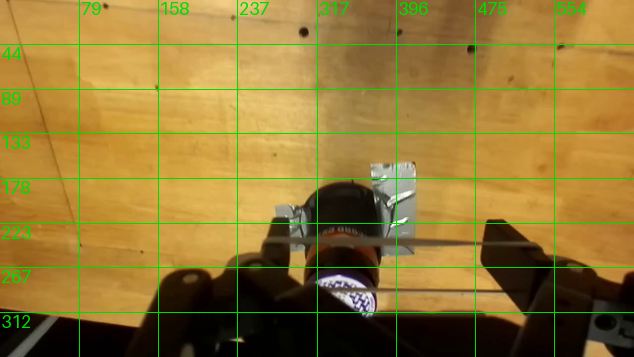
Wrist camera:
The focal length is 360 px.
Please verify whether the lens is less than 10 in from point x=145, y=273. Nope.
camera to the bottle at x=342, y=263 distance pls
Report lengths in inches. 12.3 in.
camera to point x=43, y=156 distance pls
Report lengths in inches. 17.5 in.
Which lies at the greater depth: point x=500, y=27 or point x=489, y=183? Point x=489, y=183.
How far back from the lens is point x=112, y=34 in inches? 14.5 in.
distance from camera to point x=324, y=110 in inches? 15.1 in.
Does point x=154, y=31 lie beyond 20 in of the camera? Nope.
